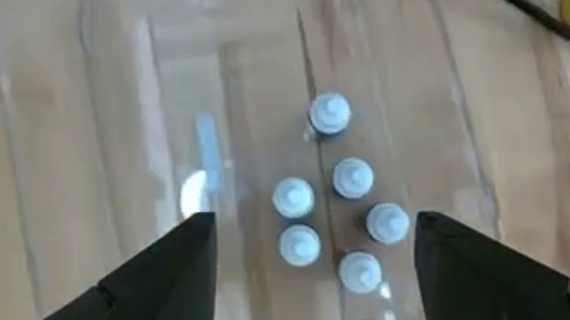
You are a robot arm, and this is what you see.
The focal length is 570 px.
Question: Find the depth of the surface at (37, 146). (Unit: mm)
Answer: 286 millimeters

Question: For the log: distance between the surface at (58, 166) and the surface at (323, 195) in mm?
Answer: 135 millimeters

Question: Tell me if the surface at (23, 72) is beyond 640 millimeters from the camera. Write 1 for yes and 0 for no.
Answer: 0

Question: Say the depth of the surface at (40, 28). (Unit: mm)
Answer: 292 millimeters

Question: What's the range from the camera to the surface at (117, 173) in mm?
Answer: 286 millimeters

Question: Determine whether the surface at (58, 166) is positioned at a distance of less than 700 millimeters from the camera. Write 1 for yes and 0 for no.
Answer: 1

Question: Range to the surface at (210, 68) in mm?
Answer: 292 millimeters

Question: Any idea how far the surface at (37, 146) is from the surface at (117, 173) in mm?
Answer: 44 millimeters

